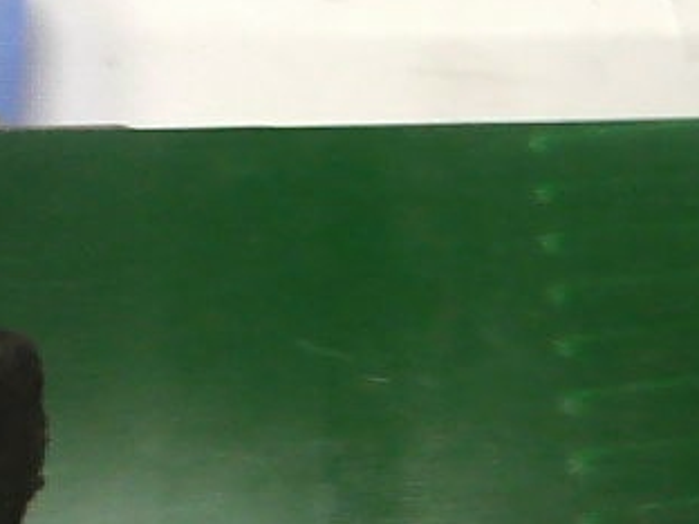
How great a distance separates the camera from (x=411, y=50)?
396 millimetres

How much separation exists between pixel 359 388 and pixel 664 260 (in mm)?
92

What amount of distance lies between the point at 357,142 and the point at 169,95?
10.2 cm

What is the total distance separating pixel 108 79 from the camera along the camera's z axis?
38.1 cm

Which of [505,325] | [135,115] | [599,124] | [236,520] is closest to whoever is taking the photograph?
[236,520]

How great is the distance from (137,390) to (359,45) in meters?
0.17

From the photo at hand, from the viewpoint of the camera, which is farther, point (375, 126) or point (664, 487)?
point (375, 126)

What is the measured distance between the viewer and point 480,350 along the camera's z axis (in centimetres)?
28.7

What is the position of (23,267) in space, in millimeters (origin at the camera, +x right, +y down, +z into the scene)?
(-82, 1, 286)

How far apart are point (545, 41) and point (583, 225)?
0.12 meters

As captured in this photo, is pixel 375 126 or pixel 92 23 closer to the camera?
pixel 375 126

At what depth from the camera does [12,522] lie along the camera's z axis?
0.336 ft

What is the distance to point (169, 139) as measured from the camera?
30.1 centimetres

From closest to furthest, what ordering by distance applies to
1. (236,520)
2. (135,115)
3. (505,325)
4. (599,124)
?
(236,520)
(505,325)
(599,124)
(135,115)

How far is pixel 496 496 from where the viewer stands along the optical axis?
27.4 centimetres

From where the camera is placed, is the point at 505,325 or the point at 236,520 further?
the point at 505,325

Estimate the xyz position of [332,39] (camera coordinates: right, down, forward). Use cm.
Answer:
(-0.6, -8.1, 39.6)

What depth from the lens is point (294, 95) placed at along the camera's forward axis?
0.39 metres

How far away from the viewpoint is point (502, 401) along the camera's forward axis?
0.926ft

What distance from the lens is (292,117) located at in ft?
1.25

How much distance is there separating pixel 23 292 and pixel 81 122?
0.348 feet

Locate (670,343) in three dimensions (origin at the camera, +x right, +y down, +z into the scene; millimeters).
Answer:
(86, 22, 291)
